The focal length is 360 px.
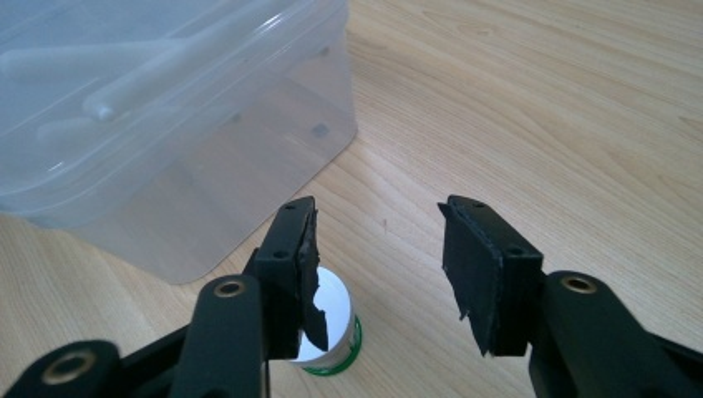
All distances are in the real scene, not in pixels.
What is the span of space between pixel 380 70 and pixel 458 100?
0.235 feet

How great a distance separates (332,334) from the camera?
5.65 inches

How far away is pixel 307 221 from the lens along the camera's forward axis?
0.307ft

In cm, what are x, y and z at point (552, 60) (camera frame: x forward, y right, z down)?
(28.3, 16.0, -11.0)

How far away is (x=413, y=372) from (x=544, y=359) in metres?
0.126

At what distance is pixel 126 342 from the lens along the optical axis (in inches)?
8.09

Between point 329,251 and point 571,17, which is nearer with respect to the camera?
point 329,251

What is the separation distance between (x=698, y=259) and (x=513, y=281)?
7.73 inches

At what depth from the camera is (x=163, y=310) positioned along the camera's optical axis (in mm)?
213

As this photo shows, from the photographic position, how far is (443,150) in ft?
0.819

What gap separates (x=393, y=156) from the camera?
0.252 meters

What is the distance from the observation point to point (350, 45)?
0.325 m

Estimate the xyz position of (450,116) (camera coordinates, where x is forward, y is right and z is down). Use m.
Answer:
(0.265, 0.073, -0.061)

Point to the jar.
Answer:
[332,319]

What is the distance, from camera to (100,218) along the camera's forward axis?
0.146 meters

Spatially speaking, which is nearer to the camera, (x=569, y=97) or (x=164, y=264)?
(x=164, y=264)

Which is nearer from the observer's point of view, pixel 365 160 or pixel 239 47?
pixel 239 47

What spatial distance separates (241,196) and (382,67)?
0.172 metres
